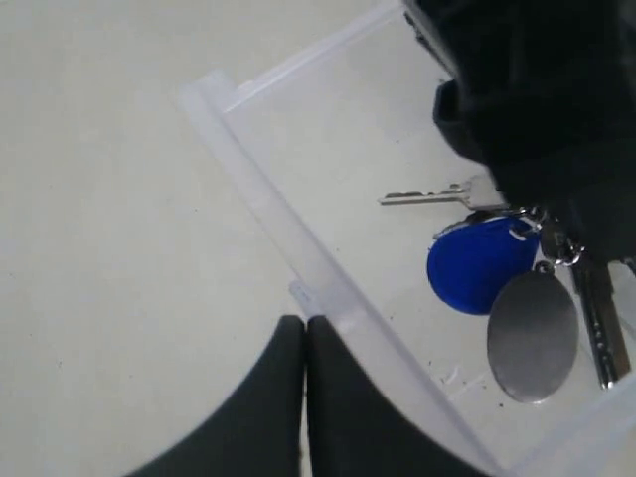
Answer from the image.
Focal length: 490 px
Range to the spot at column 164, row 302?
[A] 15.1 centimetres [B] 32.7 centimetres
B
depth of the spot at column 269, row 328
[A] 16.1 centimetres [B] 60.8 centimetres [C] 31.3 centimetres [D] 118.4 centimetres
C
Estimate the distance from the camera to the spot at column 54, row 415.
[A] 53.7 centimetres [B] 28.5 centimetres [C] 15.1 centimetres
B
